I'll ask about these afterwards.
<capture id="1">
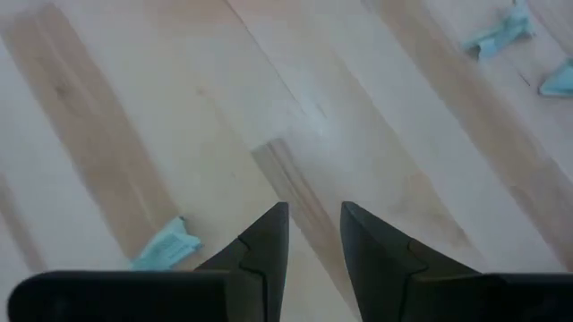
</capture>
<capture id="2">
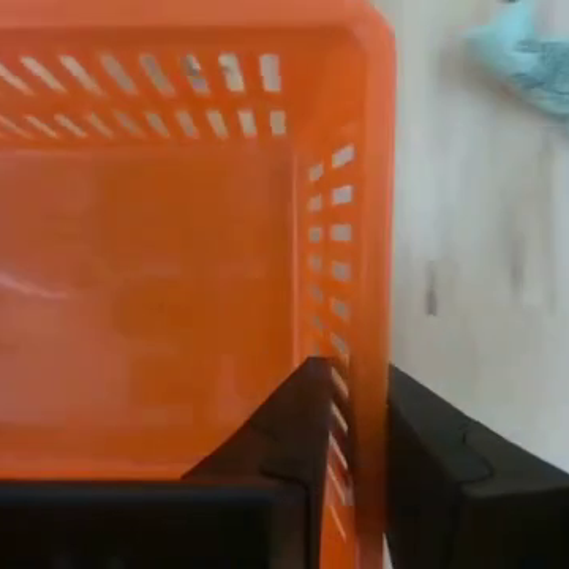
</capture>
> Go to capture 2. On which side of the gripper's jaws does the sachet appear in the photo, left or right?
Right.
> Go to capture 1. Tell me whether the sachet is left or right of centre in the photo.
Left.
